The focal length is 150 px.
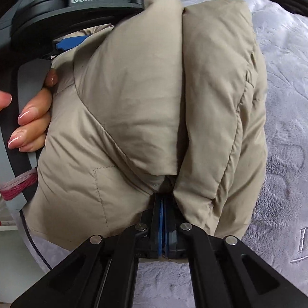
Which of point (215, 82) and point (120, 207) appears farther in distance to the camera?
point (120, 207)

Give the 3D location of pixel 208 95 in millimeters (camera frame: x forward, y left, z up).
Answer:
(71, -29, 32)

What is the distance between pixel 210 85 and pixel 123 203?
0.093 metres

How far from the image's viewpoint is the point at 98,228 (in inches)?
3.85

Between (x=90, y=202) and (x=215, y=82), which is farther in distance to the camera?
(x=90, y=202)

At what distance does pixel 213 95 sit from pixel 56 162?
117mm

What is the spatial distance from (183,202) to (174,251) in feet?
0.098

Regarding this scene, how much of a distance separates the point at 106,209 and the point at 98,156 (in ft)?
0.127

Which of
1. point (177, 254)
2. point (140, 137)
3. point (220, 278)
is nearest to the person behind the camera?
point (220, 278)

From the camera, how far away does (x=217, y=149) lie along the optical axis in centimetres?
7.5

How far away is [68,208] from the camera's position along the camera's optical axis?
98 mm

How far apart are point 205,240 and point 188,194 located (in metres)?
0.030

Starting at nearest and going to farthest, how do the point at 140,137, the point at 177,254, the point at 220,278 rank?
the point at 220,278 < the point at 177,254 < the point at 140,137

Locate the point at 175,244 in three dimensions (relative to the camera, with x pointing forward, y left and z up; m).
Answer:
(0.062, -0.010, -0.044)

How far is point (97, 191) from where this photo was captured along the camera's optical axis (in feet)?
0.320

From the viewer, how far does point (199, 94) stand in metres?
0.073

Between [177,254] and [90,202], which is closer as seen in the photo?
[177,254]

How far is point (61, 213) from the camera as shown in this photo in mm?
98

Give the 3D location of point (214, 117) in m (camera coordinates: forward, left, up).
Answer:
(0.072, -0.032, 0.020)

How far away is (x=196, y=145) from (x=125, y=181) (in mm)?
54

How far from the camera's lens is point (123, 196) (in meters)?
0.099

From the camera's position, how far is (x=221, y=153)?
0.075m

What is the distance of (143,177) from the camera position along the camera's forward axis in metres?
0.094
